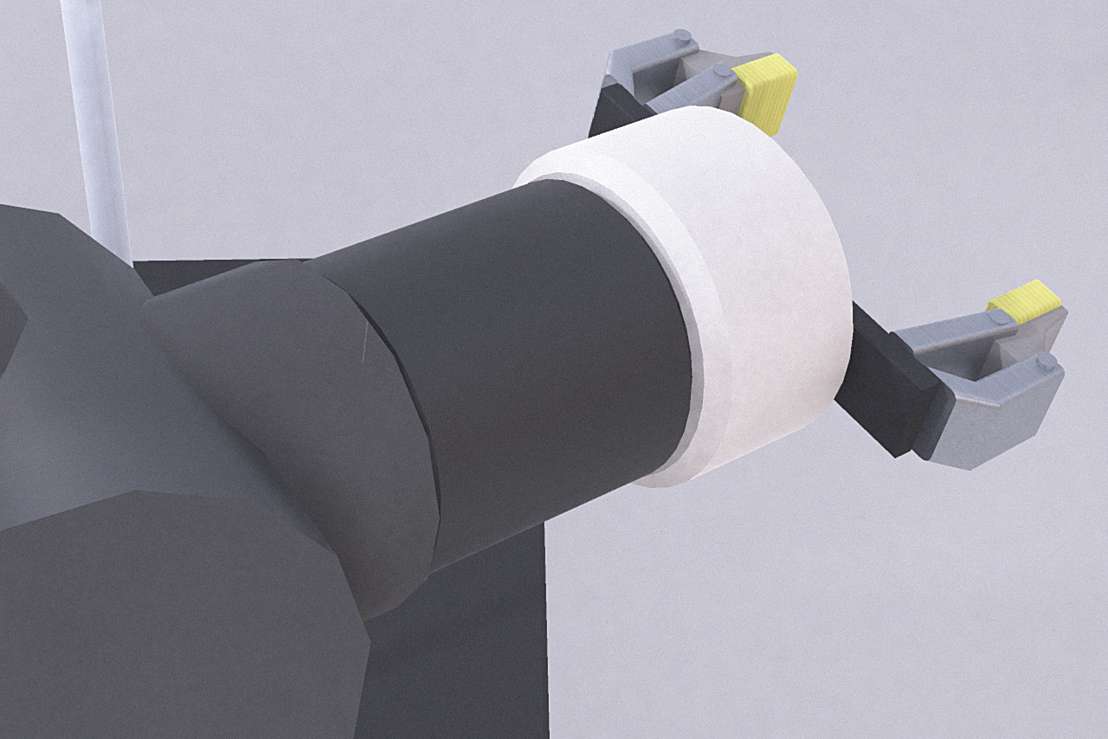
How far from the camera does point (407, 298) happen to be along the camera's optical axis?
47.0 cm

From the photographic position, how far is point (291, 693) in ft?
1.39

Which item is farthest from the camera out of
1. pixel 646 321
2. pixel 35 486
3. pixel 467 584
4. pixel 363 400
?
pixel 467 584

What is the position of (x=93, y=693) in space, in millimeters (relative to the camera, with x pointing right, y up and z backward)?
(-76, -54, -404)

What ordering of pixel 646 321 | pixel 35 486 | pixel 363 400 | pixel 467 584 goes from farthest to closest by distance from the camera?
pixel 467 584, pixel 646 321, pixel 363 400, pixel 35 486

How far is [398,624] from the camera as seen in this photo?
82.6 centimetres

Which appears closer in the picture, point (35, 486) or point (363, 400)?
point (35, 486)

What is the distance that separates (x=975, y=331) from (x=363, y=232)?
175.7cm

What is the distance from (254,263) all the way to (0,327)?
0.246ft

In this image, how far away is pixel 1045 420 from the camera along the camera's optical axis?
2008mm

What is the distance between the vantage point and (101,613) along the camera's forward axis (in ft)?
1.30

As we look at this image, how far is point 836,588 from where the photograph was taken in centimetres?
183.0

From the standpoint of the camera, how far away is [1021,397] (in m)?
0.52

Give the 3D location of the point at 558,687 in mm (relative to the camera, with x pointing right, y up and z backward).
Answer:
(3, -228, -1741)

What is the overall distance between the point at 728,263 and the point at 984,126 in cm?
197.8

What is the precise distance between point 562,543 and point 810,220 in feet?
4.51

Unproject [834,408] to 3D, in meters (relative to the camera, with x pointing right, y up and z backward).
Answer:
(0.233, -0.032, -2.025)

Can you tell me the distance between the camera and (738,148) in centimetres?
51.9

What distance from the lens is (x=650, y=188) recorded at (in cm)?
50.3

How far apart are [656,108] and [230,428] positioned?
174 millimetres

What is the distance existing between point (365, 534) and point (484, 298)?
5.5 centimetres
